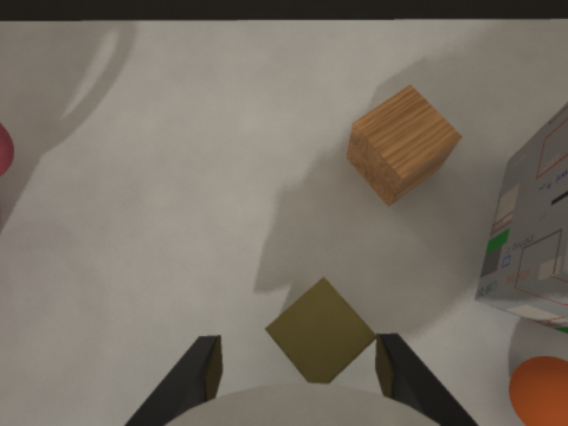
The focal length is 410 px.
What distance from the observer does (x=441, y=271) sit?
0.633 ft

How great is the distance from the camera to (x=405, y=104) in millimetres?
185

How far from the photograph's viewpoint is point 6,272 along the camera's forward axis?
0.207m

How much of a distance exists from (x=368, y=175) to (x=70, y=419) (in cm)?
17.6

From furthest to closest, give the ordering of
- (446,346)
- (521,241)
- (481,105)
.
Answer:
(481,105), (446,346), (521,241)

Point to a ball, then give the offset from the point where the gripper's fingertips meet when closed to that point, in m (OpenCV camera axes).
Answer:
[553,393], offset (0.094, 0.014, -0.008)

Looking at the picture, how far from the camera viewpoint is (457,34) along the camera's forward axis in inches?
9.35

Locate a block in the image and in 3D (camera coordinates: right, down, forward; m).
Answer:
(321,334), at (0.015, 0.047, 0.157)

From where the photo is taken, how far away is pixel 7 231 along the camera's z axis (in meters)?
0.214

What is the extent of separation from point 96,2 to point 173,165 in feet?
1.914

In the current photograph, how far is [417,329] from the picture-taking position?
0.185 meters

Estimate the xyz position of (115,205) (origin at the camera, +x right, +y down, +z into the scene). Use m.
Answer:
(-0.087, -0.004, 0.215)

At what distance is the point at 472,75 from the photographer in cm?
22.8

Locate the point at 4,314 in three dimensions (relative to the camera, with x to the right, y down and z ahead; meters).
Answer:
(-0.133, 0.048, 0.200)

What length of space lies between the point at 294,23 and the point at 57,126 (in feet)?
0.489

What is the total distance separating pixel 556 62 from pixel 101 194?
263 mm

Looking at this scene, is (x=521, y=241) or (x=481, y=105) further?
(x=481, y=105)

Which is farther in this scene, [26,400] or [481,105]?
[481,105]

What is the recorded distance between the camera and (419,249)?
0.197m
